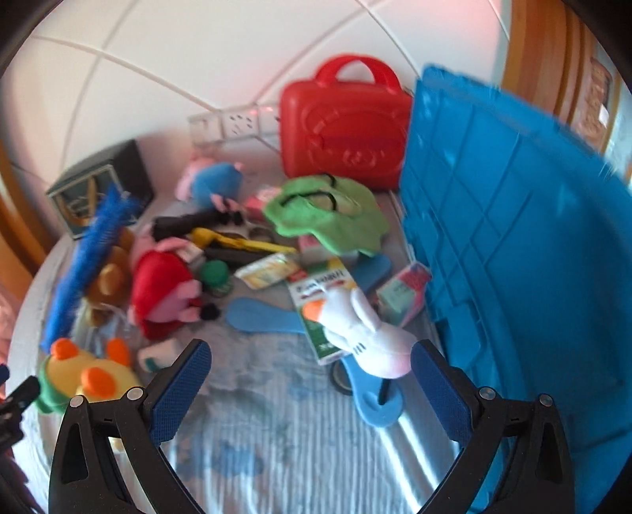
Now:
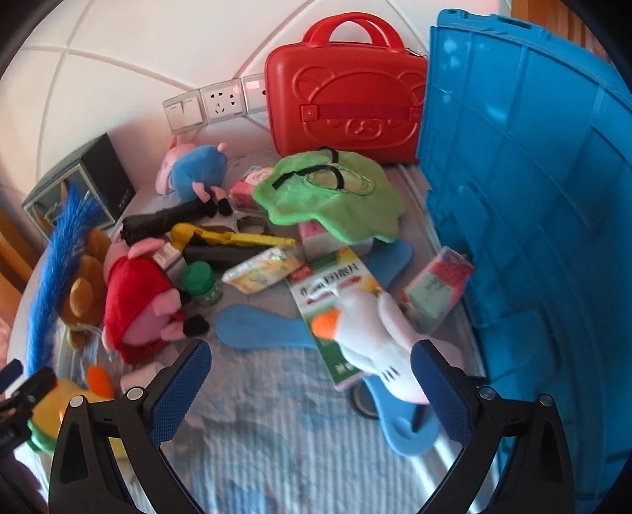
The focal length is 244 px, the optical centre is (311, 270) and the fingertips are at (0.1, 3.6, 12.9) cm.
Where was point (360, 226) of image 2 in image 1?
[348, 241]
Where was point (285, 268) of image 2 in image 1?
[286, 270]
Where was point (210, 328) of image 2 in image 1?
[221, 314]
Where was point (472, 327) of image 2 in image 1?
[437, 328]
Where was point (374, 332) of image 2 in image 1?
[348, 316]
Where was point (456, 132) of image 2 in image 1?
[424, 169]
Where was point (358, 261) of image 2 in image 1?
[344, 269]
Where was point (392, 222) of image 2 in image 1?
[376, 239]
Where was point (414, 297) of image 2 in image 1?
[383, 296]
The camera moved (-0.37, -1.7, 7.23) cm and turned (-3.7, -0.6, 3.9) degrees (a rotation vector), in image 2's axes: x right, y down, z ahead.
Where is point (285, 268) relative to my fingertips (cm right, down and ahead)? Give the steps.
Match in image 1: (286, 270)
Lens distortion: small
Corrected for the turn = (286, 270) rotated by (3.7, 0.6, -3.9) degrees = (288, 256)
Shift in y = 256 - 268 = -12 px
Pixels from centre = 256 - 270 = -14 px
Depth = (focal length × move down - pixels from centre × move ahead) / shift = (244 × (-1.7) - (-14) × 7.23) / (-12) = (-414.8 - (-101.22)) / (-12) = -313.58 / (-12) = 26.1 cm
Right of the camera = (x - centre x) × depth / focal length = (285 - 311) × 26.1 / 244 = -2.8 cm
Down from the camera = (y - centre y) × depth / focal length = (268 - 270) × 26.1 / 244 = -0.2 cm
Offset = (right, down, depth) - fingertips = (-2.8, -0.2, 26.1) - (0.1, 3.6, 12.9) = (-2.9, -3.8, 13.2) cm
Would the fingertips close on that exact spot? no
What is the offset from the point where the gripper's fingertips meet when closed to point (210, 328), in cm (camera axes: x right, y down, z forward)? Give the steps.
Match in image 1: (221, 314)
Lens distortion: small
Corrected for the turn = (221, 314) rotated by (3.7, 0.6, -3.9) degrees = (227, 304)
Shift in y = 304 - 328 = -24 px
Pixels from centre = 304 - 270 = 34 px
Depth = (focal length × move down - pixels from centre × move ahead) / shift = (244 × (-1.7) - 34 × 7.23) / (-24) = (-414.8 - 245.82) / (-24) = -660.62 / (-24) = 27.5 cm
Right of the camera ≈ -12.4 cm
Down from the camera ≈ 7.1 cm
Offset = (right, down, depth) - fingertips = (-12.4, 7.1, 27.5) - (0.1, 3.6, 12.9) = (-12.5, 3.5, 14.6) cm
Would the fingertips close on that exact spot? no
